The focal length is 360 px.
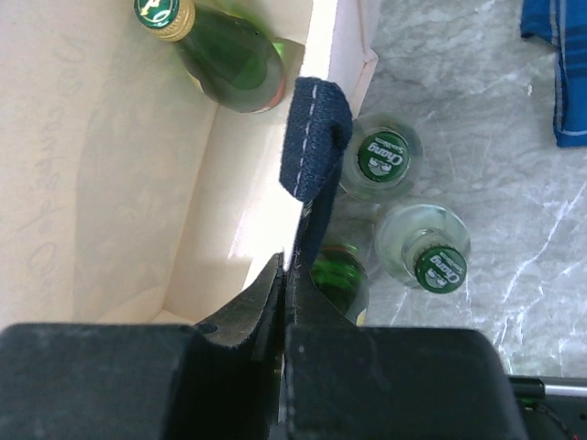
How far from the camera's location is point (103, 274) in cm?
27.8

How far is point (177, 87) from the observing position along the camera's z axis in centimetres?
29.1

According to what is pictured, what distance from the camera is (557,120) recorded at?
0.317 metres

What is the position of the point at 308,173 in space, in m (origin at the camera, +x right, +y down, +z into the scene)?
(0.003, -0.014, 0.115)

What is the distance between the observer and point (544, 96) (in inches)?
12.68

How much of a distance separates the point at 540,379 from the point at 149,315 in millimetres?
404

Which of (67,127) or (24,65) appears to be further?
(67,127)

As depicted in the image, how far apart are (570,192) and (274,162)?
28.1 centimetres

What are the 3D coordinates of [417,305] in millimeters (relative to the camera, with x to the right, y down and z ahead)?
(120, 90, 369)

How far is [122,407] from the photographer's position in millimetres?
29

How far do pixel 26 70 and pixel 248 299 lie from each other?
16.7cm

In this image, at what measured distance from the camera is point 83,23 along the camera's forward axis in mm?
189

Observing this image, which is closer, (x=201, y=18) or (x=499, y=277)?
(x=201, y=18)

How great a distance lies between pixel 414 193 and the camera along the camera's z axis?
13.86 inches

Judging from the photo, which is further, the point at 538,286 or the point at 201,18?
the point at 538,286

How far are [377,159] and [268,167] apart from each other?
18.2 centimetres

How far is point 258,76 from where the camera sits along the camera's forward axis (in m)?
0.275

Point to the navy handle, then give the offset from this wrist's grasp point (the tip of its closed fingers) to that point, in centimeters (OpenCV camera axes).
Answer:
[316, 137], offset (1.1, -4.4, -3.5)
